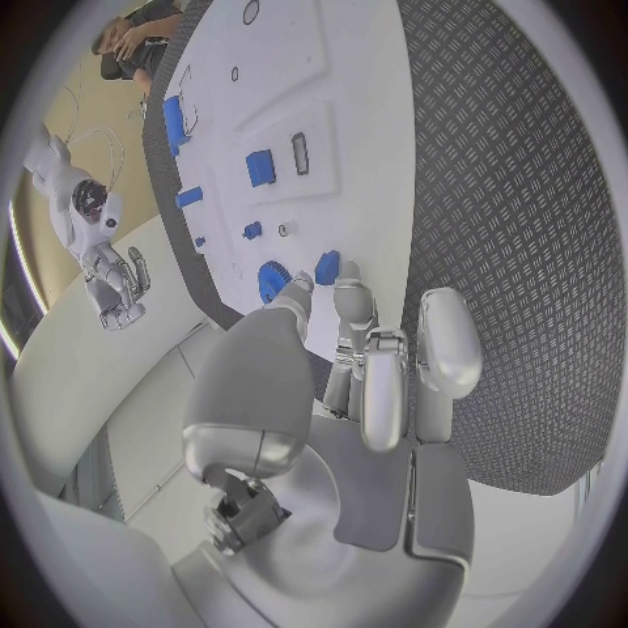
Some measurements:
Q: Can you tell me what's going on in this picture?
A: A silvery robot hand reaches toward blue parts on a white board that rests on a dark textured surface, with another robot hand and a person in the background.
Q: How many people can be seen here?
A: One
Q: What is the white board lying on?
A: A dark surface with a pattern of small dashes
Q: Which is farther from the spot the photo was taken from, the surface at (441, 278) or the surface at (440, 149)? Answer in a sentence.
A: The surface at (441, 278) lies farther out.
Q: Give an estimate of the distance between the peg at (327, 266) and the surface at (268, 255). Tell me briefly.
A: Around 9.0 centimeters.
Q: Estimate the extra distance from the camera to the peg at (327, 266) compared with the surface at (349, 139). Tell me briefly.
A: About 4.2 centimeters further away.
